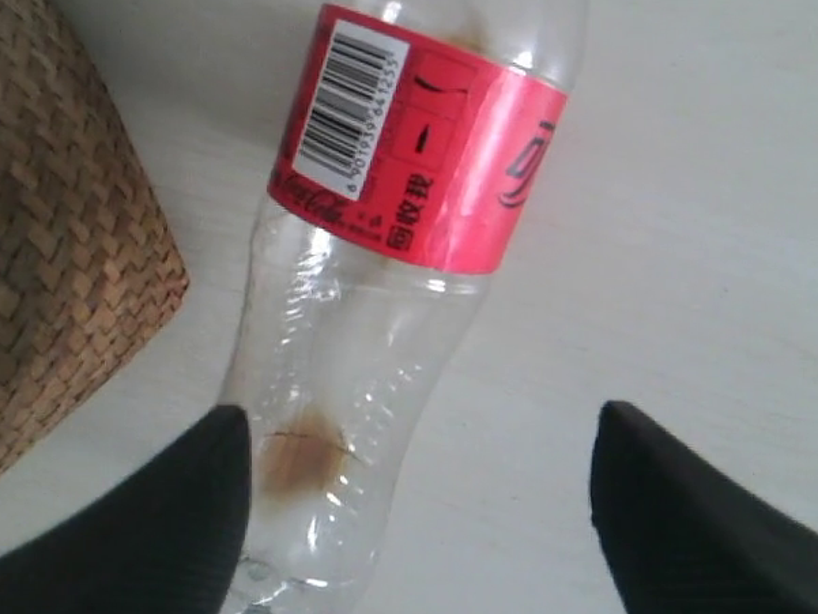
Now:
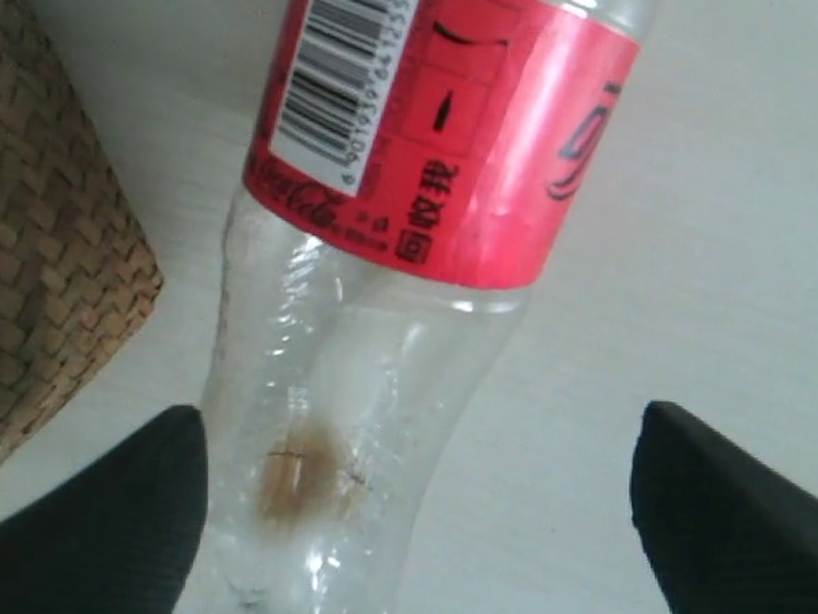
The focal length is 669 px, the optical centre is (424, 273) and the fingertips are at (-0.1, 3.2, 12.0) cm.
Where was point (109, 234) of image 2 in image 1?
[152, 239]
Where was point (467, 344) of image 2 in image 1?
[440, 321]
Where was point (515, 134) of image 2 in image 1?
[474, 157]
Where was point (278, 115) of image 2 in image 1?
[299, 141]
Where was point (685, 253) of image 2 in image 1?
[613, 258]
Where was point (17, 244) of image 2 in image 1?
[89, 240]
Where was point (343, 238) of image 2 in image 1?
[347, 232]
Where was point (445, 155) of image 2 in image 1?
[424, 171]
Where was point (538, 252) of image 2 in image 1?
[494, 247]
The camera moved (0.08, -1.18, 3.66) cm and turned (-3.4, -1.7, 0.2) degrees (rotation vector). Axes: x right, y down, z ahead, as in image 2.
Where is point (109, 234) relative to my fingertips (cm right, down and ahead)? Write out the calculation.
Match in image 1: (152, 239)
Lens distortion: small
Corrected for the turn = (152, 239) rotated by (3.4, 1.7, -0.2) degrees = (173, 201)
Shift in x = 173 - 109 = 64 px
Pixels from centre = 173 - 424 = -251 px
Depth = (focal length · move right - pixels from centre · move ahead) / shift = (669 · 0.08 - (-251) · 3.66) / 64 = (53.52 - (-918.66)) / 64 = 972.18 / 64 = 15.2 cm
Right of the camera = (x - centre x) · depth / focal length = (109 - 424) · 15.2 / 669 = -7.2 cm
Down from the camera = (y - centre y) · depth / focal length = (234 - 273) · 15.2 / 669 = -0.9 cm
Offset = (right, down, depth) - fingertips = (-7.2, -0.9, 15.2) - (-0.1, 3.2, 12.0) = (-7.1, -4.1, 3.2) cm
Between the fingers? no
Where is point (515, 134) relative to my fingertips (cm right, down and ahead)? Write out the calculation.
Match in image 1: (474, 157)
Lens distortion: small
Corrected for the turn = (474, 157) rotated by (3.4, 1.7, -0.2) degrees = (494, 115)
Shift in x = 494 - 515 = -21 px
Pixels from centre = 494 - 424 = 70 px
Depth = (focal length · move right - pixels from centre · move ahead) / shift = (669 · 0.08 - 70 · 3.66) / (-21) = (53.52 - 256.2) / (-21) = -202.68 / (-21) = 9.7 cm
Right of the camera = (x - centre x) · depth / focal length = (515 - 424) · 9.7 / 669 = 1.3 cm
Down from the camera = (y - centre y) · depth / focal length = (134 - 273) · 9.7 / 669 = -2.0 cm
Offset = (right, down, depth) - fingertips = (1.3, -2.0, 9.7) - (-0.1, 3.2, 12.0) = (1.4, -5.2, -2.3) cm
Between the fingers? no
